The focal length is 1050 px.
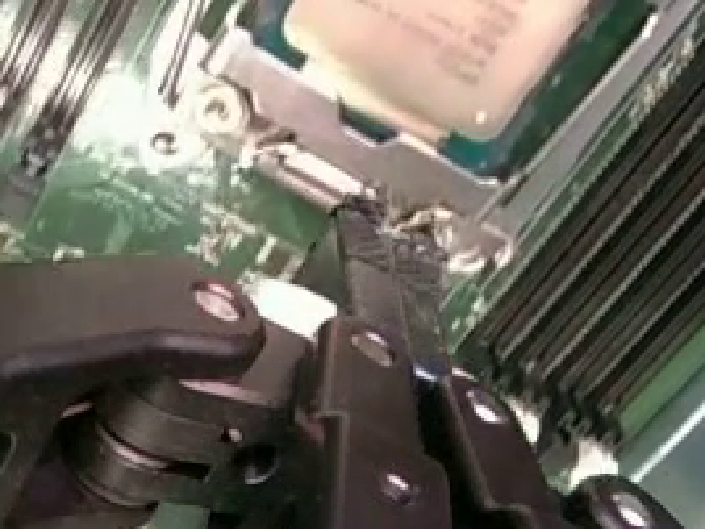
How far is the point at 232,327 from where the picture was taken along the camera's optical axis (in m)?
0.111

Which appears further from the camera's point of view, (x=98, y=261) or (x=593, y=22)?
(x=593, y=22)

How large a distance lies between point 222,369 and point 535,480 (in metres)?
0.037

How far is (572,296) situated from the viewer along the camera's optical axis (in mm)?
208

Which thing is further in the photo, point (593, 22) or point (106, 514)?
point (593, 22)

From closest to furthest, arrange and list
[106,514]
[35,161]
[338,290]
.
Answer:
[106,514], [338,290], [35,161]

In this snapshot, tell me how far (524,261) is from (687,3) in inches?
2.12

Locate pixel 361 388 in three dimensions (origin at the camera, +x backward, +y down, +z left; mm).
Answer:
(-111, 13, -1)

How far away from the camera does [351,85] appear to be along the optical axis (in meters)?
0.181

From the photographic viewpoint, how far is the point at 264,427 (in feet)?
0.369

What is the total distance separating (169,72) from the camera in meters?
0.182

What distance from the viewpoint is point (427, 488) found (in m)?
0.095

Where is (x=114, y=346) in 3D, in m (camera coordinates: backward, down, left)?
(-0.097, 0.008, 0.022)

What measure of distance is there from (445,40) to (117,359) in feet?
0.328

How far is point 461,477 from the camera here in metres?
0.111

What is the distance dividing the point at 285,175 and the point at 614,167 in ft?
0.198

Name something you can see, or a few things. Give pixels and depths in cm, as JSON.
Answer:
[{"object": "closed cpu cover", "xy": [322, 101], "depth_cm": 18.3}]

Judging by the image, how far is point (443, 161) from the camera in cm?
19.0
